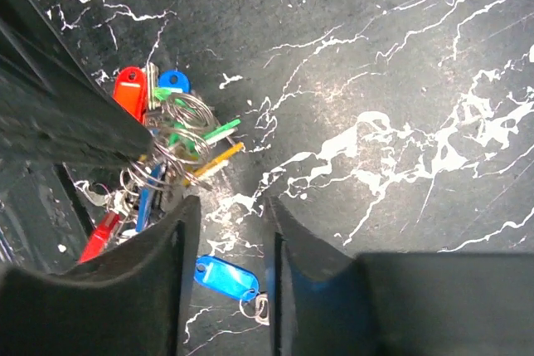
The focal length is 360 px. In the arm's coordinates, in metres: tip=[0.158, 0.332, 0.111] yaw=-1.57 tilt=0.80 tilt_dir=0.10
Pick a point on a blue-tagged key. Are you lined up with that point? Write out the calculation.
Blue-tagged key: at (225, 277)
Where the gripper would land if lowered straight down: (249, 175)
Error right in the picture ≈ -0.017 m
Error up in the picture ≈ -0.073 m
Picture right, in the arm's axes = (cos(yaw), sin(yaw)) = (cos(-1.57), sin(-1.57)) = (0.001, -1.000)
Picture up, in the arm's axes = (-sin(yaw), cos(yaw)) = (1.000, 0.001)
Move = error right · picture right + error up · picture up = -0.017 · (0.001, -1.000) + (-0.073) · (1.000, 0.001) = (-0.073, 0.017) m
Target = tip + move = (0.158, 0.332) + (-0.073, 0.017) = (0.085, 0.349) m
Length of the move = √((-0.073)² + 0.017²) = 0.075 m
Lined up (within 0.02 m)? 0.075 ≥ 0.02, so no
